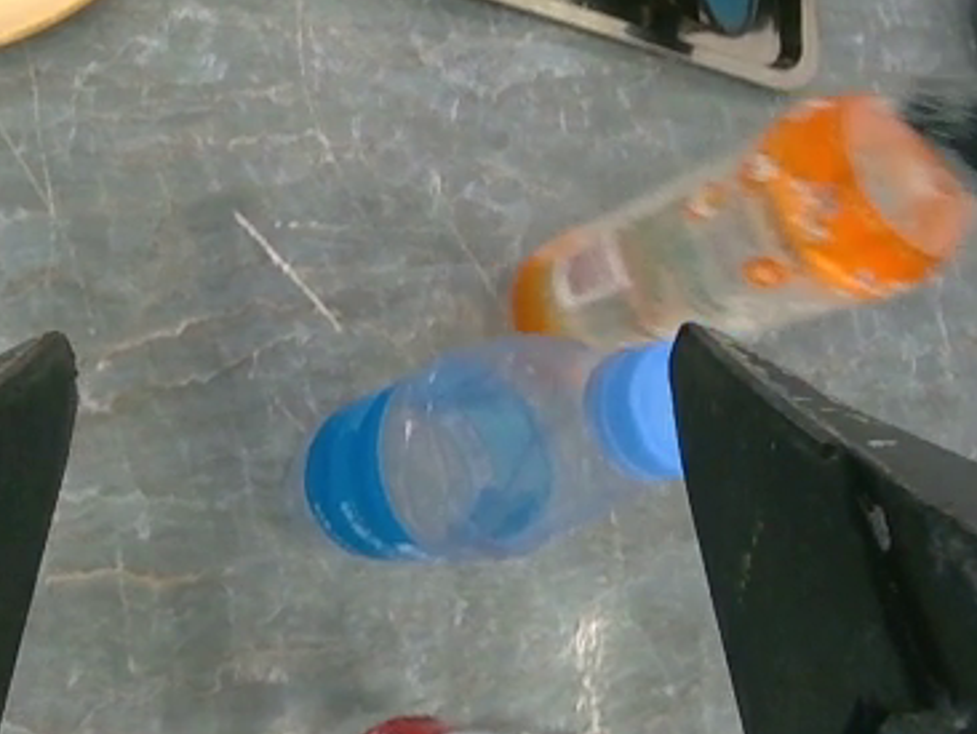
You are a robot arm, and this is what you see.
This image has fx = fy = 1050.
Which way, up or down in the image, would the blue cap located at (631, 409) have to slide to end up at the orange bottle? up
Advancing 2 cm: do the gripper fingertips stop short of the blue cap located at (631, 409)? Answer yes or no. yes
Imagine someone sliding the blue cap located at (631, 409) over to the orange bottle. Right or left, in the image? right
